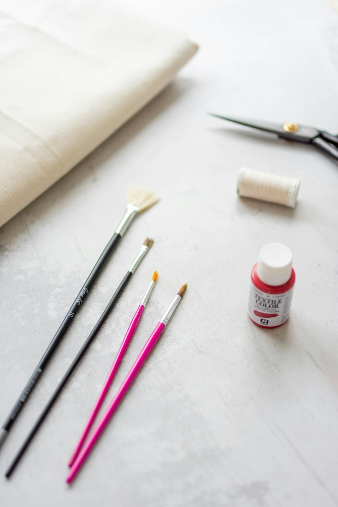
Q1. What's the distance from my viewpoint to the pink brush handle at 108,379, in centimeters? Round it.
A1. The pink brush handle at 108,379 lies at roughly 44 centimeters from the camera.

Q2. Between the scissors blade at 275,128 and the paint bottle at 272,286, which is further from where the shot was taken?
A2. Seen from the camera, of the paint bottle at 272,286 and the scissors blade at 275,128 the further one is the scissors blade.

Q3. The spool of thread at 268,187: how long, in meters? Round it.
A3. The true length of the spool of thread at 268,187, not its pixel size, is 0.05 meters.

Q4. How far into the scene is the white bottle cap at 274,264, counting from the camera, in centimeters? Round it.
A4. Along the camera's viewing axis, the white bottle cap at 274,264 is 41 centimeters out.

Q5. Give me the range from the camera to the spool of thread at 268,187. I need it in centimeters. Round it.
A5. The spool of thread at 268,187 is at a depth of 53 centimeters.

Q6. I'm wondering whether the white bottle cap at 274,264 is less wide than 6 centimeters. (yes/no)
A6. yes

